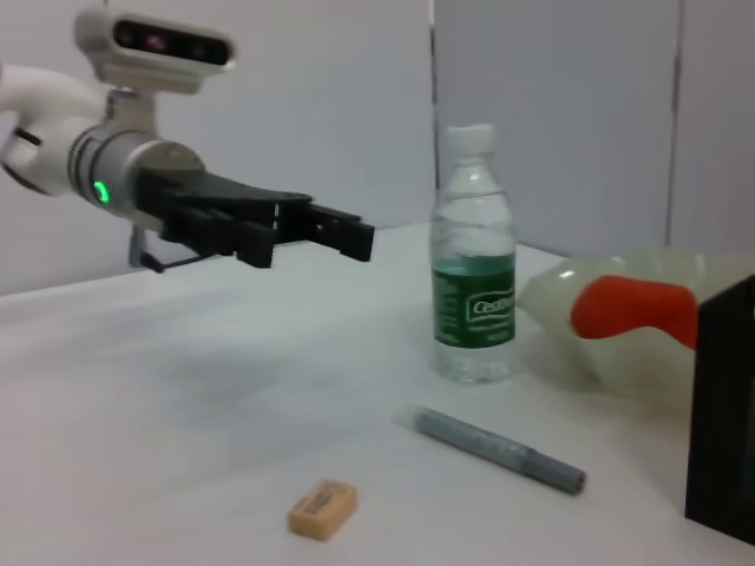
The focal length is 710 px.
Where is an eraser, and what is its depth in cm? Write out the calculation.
Position in the image: (319, 515)
Edges: (300, 534), (347, 484)
Size in pixels = √((347 - 300)² + (534 - 484)²) = 69 px
Actual size ≈ 3.4 cm
Depth = focal length × actual size / size in pixels = 710 × 3.4 / 69 = 35.0 cm
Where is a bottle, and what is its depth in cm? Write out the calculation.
Position in the image: (473, 247)
Edges: (473, 126), (473, 382)
Size in pixels = 382 - 126 = 256 px
Actual size ≈ 17.5 cm
Depth = focal length × actual size / size in pixels = 710 × 17.5 / 256 = 48.5 cm
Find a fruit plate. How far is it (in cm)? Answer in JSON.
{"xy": [641, 364], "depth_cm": 43.7}
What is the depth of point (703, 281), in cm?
57.4
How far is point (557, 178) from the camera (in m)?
0.803
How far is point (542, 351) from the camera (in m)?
0.554
